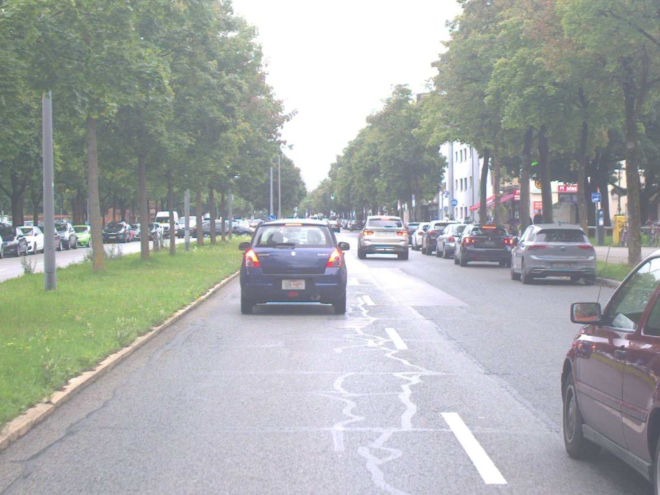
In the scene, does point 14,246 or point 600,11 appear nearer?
point 600,11

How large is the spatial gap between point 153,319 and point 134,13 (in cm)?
427

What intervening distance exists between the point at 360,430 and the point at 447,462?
55.1 inches

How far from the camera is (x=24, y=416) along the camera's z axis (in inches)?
416

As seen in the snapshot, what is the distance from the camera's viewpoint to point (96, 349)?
1484 centimetres

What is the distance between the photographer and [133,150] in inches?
1535

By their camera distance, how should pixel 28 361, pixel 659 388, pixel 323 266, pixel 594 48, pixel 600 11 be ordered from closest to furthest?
pixel 659 388, pixel 28 361, pixel 323 266, pixel 600 11, pixel 594 48

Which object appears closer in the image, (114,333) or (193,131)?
(114,333)

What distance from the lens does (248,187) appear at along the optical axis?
6900cm

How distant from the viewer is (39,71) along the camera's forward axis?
18.7 metres

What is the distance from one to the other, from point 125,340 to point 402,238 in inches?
1603

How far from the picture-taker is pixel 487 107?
52.4m

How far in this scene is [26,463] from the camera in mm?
9261

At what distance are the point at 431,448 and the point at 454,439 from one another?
17.0 inches

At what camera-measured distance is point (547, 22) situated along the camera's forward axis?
1696 inches

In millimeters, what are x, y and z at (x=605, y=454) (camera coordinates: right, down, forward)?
(1578, 1179, 8739)

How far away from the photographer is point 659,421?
732 centimetres

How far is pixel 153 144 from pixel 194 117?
365 cm

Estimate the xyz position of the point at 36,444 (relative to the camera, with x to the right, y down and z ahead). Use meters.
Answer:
(-1.94, 1.29, 10.09)

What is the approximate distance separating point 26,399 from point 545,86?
3349 cm

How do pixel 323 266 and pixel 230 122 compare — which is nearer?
pixel 323 266

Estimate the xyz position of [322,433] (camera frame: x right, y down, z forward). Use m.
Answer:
(-0.06, 1.31, 10.77)

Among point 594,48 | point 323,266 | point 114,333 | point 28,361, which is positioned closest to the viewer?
point 28,361
